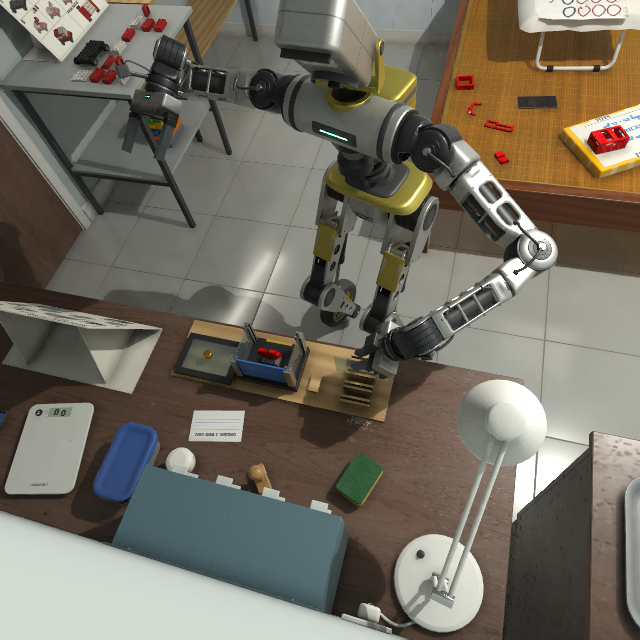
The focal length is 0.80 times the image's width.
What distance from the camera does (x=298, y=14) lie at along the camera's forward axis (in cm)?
84.6

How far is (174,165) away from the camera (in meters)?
2.39

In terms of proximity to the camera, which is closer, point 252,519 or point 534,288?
point 252,519

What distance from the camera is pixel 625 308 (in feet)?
6.91

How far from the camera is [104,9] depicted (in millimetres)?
2269

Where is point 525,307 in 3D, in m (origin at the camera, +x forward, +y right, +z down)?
(2.160, 0.860, -0.052)

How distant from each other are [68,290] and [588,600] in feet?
7.88

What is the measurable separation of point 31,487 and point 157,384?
356 millimetres

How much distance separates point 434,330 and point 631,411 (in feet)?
4.37

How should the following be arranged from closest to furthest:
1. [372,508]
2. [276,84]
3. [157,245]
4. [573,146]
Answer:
[372,508] → [276,84] → [573,146] → [157,245]

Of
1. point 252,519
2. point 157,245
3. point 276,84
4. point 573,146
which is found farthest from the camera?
point 157,245

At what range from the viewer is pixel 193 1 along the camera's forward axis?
3.14 meters

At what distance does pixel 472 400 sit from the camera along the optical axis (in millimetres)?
805

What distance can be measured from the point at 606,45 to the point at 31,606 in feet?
9.52

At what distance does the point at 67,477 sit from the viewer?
1186 millimetres

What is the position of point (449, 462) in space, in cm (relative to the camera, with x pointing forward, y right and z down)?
(112.4, 28.2, 31.1)

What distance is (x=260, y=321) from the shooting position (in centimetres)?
227.3

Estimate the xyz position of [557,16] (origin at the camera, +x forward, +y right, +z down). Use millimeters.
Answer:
(2025, 932, -1192)

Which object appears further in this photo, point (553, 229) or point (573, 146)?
point (553, 229)

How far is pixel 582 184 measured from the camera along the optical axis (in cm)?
191.0

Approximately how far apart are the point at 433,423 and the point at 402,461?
11.4 cm

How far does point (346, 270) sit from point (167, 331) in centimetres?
114.4

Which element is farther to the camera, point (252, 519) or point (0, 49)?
point (0, 49)
